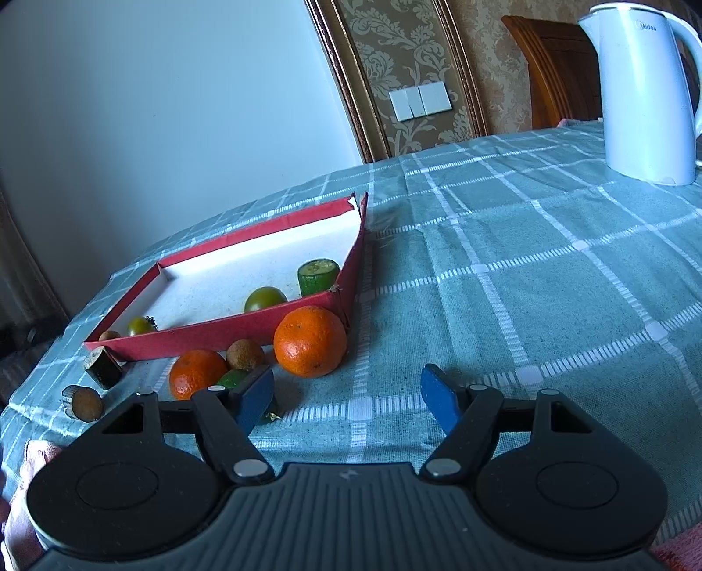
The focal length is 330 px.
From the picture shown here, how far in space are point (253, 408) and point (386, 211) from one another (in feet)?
1.092

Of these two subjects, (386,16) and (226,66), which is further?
(226,66)

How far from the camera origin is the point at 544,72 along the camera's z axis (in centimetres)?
72.9

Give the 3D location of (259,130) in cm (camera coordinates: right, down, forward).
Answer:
(-25.8, -47.6, 84.3)

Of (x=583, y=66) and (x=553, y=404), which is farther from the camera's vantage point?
(x=583, y=66)

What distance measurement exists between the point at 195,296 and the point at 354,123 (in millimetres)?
669

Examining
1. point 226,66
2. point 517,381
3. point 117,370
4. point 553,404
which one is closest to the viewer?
point 553,404

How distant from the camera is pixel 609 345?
0.138 meters

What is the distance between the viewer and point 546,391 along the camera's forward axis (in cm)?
8.1

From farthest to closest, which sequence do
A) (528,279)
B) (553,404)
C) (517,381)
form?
(528,279) → (517,381) → (553,404)

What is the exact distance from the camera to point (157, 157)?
0.815 metres

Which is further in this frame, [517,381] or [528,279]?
[528,279]

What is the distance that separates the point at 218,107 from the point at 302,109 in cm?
24.8

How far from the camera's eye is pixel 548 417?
6.7 centimetres

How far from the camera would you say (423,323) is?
207mm

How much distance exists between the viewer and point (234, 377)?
0.186 m

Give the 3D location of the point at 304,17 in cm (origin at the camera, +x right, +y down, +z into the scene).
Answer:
(-12.6, -80.3, 69.2)

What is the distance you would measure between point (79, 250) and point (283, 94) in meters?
0.879

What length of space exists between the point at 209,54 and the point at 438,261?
92.9 cm

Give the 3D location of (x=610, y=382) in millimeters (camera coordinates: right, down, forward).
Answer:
(132, 44, 121)

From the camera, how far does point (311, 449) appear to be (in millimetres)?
157

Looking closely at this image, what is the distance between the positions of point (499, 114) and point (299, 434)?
1140 millimetres

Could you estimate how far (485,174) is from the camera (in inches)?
16.07
